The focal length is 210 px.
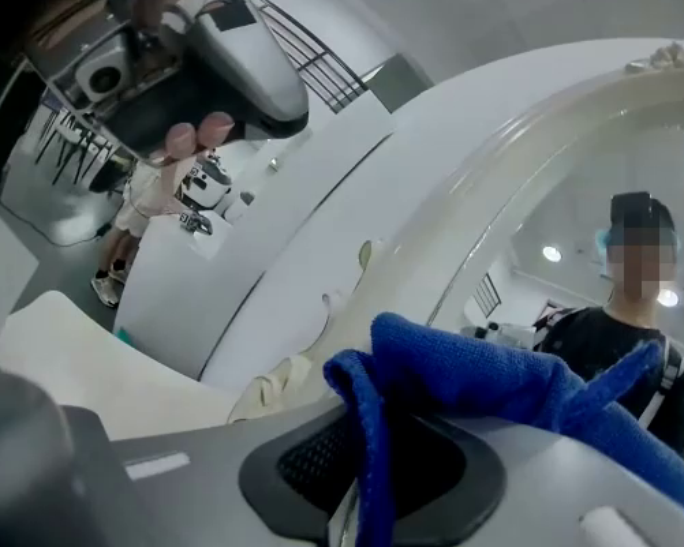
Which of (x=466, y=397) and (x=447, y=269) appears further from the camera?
(x=447, y=269)

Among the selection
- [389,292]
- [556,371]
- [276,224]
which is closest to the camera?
[556,371]

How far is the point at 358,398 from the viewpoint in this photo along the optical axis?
0.267 feet

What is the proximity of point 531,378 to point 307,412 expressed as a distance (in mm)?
99

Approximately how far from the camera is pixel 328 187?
3.286 feet

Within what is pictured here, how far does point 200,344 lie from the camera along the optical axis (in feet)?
3.204

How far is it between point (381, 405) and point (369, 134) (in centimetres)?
119.2

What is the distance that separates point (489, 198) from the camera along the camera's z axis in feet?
0.436

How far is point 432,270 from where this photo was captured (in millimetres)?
130

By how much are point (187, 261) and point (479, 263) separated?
1.130 m

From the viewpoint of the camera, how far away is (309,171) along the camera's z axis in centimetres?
96.7

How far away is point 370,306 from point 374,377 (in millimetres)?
48

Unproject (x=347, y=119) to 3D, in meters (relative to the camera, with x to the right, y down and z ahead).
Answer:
(0.004, -0.787, 0.937)

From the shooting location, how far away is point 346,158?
3.229 feet

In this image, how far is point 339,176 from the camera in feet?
3.277

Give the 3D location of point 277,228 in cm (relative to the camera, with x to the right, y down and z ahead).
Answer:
(-31.0, -21.7, 98.9)

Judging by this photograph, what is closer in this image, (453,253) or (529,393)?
(529,393)

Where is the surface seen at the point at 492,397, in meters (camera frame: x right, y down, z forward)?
(0.063, 0.053, 0.065)

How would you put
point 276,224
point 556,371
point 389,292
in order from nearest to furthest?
1. point 556,371
2. point 389,292
3. point 276,224

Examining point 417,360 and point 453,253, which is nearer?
point 417,360

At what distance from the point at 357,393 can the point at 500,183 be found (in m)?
0.182

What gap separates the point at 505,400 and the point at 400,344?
0.181 ft

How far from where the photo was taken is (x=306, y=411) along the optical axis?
0.260ft
